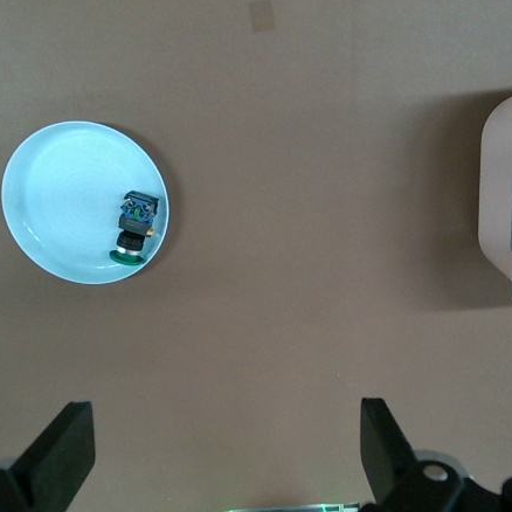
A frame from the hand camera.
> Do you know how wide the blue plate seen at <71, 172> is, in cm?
18.3 centimeters.
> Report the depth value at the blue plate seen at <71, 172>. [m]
0.506 meters.
